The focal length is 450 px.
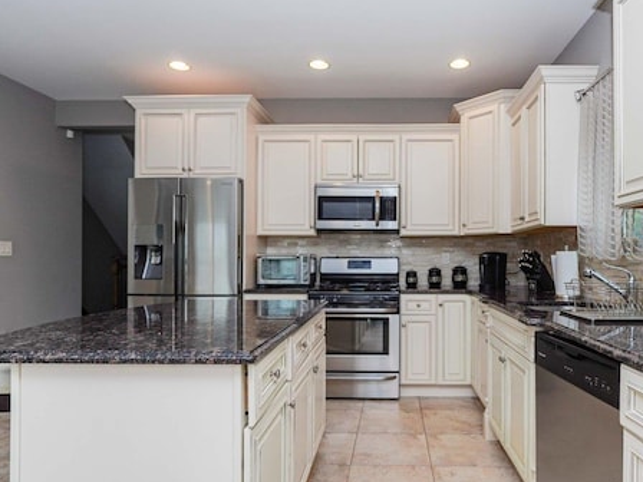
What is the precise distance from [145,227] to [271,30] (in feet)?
5.89

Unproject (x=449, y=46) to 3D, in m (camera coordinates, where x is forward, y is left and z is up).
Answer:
(3.03, -0.90, 1.35)

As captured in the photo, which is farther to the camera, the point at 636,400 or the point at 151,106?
the point at 151,106

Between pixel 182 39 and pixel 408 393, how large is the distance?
311 centimetres

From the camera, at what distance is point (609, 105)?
2.15m

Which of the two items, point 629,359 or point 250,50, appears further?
point 250,50

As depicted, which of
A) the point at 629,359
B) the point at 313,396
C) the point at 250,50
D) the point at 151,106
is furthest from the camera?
the point at 151,106

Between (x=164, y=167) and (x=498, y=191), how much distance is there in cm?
271

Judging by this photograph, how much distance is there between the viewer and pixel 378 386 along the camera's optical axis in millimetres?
3506

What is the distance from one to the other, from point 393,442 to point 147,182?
2676mm

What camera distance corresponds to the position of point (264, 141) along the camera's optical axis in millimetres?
3997

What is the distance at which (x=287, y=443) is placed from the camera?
1676mm

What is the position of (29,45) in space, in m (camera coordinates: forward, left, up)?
(3.35, 2.01, 1.36)

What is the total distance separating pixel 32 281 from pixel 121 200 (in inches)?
93.3

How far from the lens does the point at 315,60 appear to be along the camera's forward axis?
3.39 metres

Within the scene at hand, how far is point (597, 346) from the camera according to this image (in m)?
1.23

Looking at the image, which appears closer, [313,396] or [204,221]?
[313,396]

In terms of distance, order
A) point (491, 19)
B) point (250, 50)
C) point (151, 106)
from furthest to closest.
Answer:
point (151, 106), point (250, 50), point (491, 19)

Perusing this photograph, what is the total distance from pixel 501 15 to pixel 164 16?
6.73 ft

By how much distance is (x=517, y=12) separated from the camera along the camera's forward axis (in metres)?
2.57

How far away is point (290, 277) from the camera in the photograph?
3926mm

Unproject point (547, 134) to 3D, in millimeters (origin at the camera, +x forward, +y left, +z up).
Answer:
(2541, -1348, 636)

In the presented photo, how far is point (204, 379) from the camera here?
1.29 m
